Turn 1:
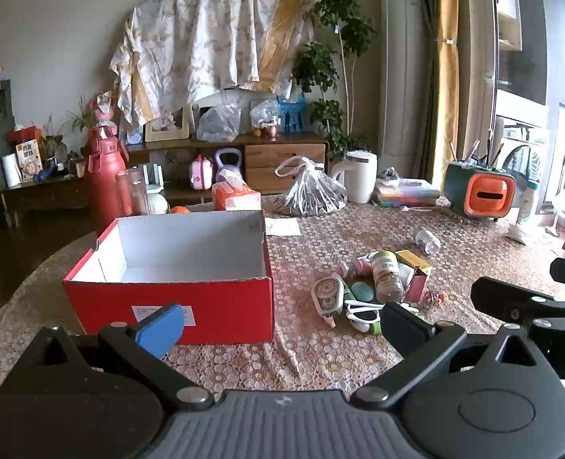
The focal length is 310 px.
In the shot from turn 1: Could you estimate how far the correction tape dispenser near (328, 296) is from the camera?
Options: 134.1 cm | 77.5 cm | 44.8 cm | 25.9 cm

44.8 cm

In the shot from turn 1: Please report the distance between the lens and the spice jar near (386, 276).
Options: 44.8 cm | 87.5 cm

44.8 cm

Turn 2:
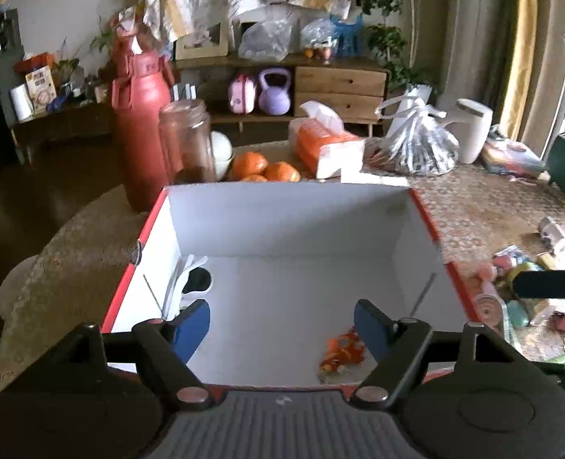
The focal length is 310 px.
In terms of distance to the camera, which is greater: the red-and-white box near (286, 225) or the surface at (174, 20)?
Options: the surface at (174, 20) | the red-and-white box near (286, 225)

the surface at (174, 20)

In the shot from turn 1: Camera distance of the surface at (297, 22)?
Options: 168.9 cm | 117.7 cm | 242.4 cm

168.9 cm

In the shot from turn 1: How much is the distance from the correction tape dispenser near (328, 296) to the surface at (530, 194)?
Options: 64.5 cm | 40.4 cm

64.5 cm

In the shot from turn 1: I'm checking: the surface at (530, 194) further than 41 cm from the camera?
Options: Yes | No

Yes

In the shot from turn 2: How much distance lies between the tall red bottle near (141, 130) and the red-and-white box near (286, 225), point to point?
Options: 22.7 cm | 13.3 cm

22.7 cm

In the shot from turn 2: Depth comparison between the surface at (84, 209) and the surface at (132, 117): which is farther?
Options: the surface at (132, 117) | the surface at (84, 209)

the surface at (84, 209)

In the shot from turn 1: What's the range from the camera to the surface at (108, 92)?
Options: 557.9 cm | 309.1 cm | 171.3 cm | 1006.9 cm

171.3 cm

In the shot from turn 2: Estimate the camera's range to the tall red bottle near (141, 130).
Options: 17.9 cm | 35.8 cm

35.8 cm

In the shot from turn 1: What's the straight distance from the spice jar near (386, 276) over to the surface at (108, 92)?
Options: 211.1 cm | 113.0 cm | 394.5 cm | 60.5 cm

211.1 cm

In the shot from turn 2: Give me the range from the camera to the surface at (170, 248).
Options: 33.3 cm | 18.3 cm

33.3 cm

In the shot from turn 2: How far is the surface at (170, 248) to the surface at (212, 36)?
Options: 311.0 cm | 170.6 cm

170.6 cm

